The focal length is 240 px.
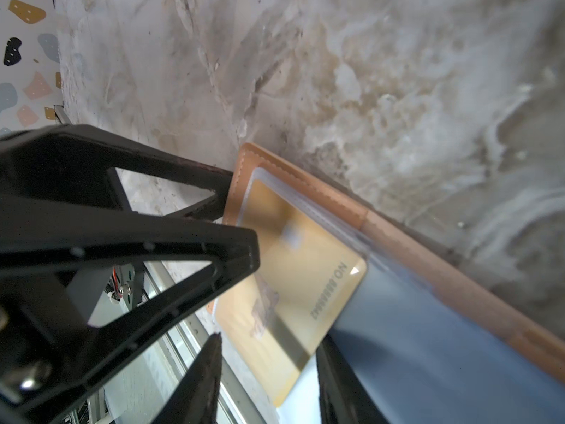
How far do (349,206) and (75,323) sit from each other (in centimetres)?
9.5

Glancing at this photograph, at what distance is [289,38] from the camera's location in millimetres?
92

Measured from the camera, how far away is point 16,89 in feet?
1.235

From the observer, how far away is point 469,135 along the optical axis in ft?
0.209

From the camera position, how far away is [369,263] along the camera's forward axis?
0.078 m

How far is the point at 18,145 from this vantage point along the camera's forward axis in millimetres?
76

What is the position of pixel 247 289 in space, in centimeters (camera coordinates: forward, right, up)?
(11.2, -1.7, -3.5)

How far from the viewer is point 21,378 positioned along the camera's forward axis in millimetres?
59

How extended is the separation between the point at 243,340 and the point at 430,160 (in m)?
0.109

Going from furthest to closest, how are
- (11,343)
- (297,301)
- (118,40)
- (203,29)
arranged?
(118,40) > (203,29) > (297,301) > (11,343)

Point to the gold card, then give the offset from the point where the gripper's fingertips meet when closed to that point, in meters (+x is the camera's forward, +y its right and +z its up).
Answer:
[301, 279], offset (-0.002, 0.013, 0.025)

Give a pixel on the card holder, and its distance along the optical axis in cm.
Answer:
[448,286], 7.0 cm

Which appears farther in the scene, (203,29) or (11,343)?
(203,29)

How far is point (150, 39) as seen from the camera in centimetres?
15.9

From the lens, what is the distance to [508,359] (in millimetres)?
61

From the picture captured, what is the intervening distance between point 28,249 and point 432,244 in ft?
0.334

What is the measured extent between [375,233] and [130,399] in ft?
1.492

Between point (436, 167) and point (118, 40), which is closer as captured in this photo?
point (436, 167)

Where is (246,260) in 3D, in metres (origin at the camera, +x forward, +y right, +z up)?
(0.080, -0.012, -0.015)
